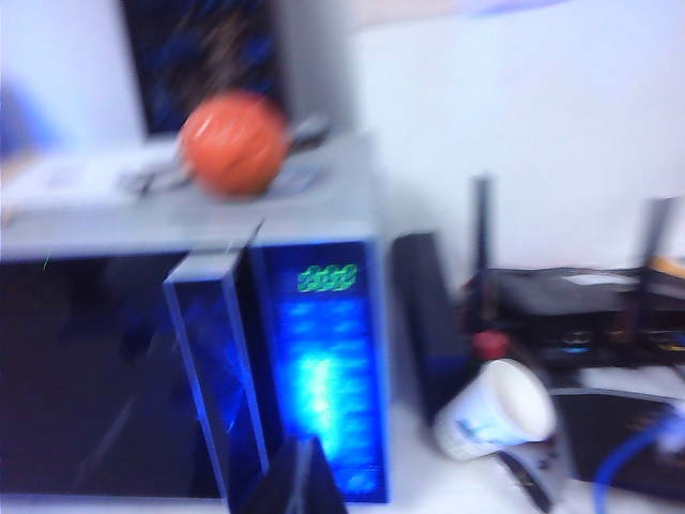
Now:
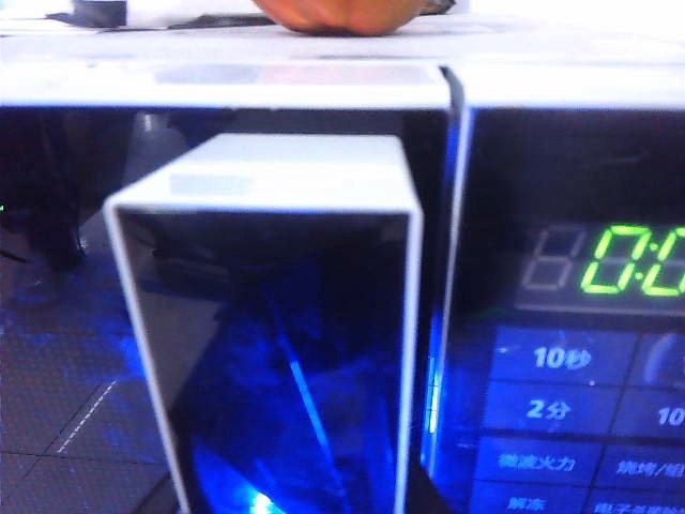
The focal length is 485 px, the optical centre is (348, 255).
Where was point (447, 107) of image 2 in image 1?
[247, 246]
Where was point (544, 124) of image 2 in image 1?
[271, 247]
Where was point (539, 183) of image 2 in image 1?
[276, 261]
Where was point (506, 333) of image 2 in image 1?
[280, 305]
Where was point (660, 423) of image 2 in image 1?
[337, 331]
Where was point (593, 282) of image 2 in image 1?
[300, 287]
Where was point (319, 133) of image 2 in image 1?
[212, 253]
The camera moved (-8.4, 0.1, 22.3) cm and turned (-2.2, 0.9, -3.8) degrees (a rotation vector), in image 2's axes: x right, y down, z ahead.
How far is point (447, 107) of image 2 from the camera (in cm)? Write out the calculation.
In image 1: (247, 246)
Lens distortion: small
With the camera's turn undone = (247, 246) rotated by (2.2, -0.9, 3.8) degrees = (240, 220)
Shift in x = 240 - 447 = -207 px
Pixels from centre = 240 - 348 = -108 px
Depth = (focal length · move right - pixels from centre · move ahead) / shift = (485 · (-8.4) - (-108) · 22.3) / (-207) = (-4074 - (-2408.4)) / (-207) = -1665.6 / (-207) = 8.0 cm
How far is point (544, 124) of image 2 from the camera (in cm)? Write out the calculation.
In image 1: (271, 247)
Lens distortion: small
With the camera's turn undone = (271, 247) rotated by (2.2, -0.9, 3.8) degrees = (264, 223)
Shift in x = 264 - 544 = -280 px
Pixels from centre = 264 - 348 = -84 px
Depth = (focal length · move right - pixels from centre · move ahead) / shift = (485 · (-8.4) - (-84) · 22.3) / (-280) = (-4074 - (-1873.2)) / (-280) = -2200.8 / (-280) = 7.9 cm
